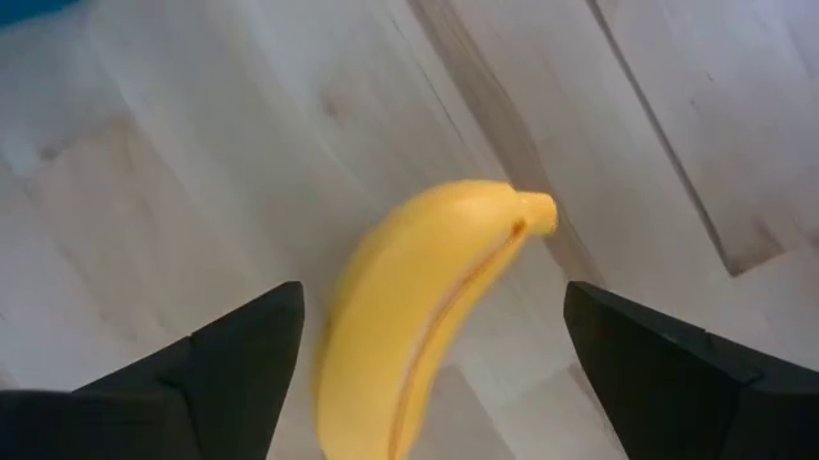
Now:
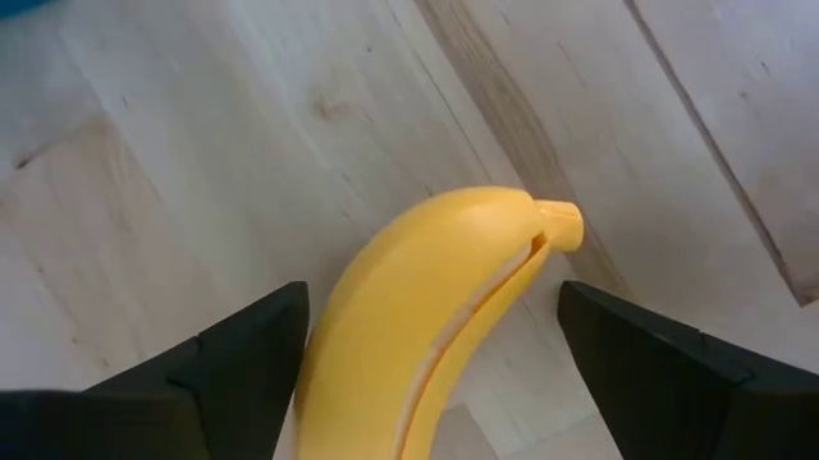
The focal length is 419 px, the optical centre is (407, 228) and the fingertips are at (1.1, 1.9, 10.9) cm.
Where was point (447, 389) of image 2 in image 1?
[437, 360]
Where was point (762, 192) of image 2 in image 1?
[703, 179]
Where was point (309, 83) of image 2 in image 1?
[318, 84]
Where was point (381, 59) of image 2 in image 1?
[385, 63]
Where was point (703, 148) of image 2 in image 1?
[656, 143]
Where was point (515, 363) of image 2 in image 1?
[498, 329]
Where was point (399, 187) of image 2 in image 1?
[399, 176]
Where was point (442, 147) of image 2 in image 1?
[436, 141]
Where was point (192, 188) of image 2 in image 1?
[211, 179]
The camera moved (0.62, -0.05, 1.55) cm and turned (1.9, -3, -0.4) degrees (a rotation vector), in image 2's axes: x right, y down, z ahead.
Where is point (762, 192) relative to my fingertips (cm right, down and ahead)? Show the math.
Match in image 1: (703, 179)
Lens distortion: small
With the camera's turn undone = (703, 179) rotated by (-1.9, 3, 0.4) degrees = (736, 194)
Disparity in x = 736 - 762 = -26 px
Pixels from centre = 736 - 407 = 329 px
Depth = (focal length * move right - pixels from centre * move ahead) / disparity = (419 * 0.62 - 329 * 1.55) / (-26) = (259.78 - 509.95) / (-26) = -250.17 / (-26) = 9.6 cm
Right of the camera: about 8.3 cm
Down from the camera: about -0.8 cm
Offset = (right, down, depth) - fingertips = (8.3, -0.8, 9.6) - (1.1, 1.9, 10.9) = (7.2, -2.7, -1.3) cm
Is that point where the fingertips would close? no
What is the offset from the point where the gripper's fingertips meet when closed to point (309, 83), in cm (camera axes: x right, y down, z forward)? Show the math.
Match in image 1: (318, 84)
Lens distortion: small
With the camera's turn undone = (318, 84) rotated by (-1.9, 3, 0.4) degrees = (342, 100)
Disparity in x = 342 - 309 = 33 px
Pixels from centre = 342 - 407 = -65 px
Depth = (focal length * move right - pixels from centre * move ahead) / disparity = (419 * 0.62 - (-65) * 1.55) / 33 = (259.78 - (-100.75)) / 33 = 360.53 / 33 = 10.9 cm
Right of the camera = (x - centre x) * depth / focal length = (309 - 407) * 10.9 / 419 = -2.5 cm
Down from the camera = (y - centre y) * depth / focal length = (83 - 228) * 10.9 / 419 = -3.8 cm
Offset = (right, down, depth) - fingertips = (-2.5, -3.8, 10.9) - (1.1, 1.9, 10.9) = (-3.6, -5.7, 0.0) cm
Is that point where the fingertips would close? no
